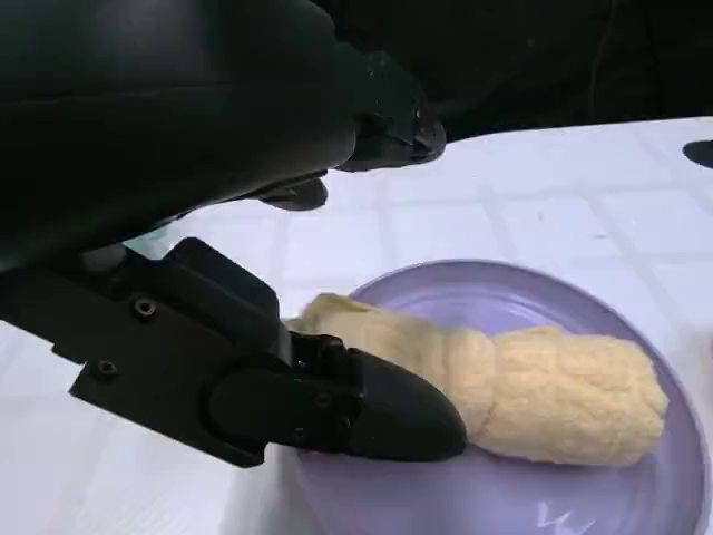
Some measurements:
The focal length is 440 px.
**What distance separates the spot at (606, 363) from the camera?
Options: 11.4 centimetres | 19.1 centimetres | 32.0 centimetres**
19.1 centimetres

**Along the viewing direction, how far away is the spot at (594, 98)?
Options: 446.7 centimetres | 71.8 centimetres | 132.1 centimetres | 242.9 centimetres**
71.8 centimetres

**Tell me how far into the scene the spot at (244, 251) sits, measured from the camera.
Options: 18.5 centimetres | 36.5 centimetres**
36.5 centimetres

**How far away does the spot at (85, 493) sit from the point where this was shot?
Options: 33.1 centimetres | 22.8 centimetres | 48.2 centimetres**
22.8 centimetres

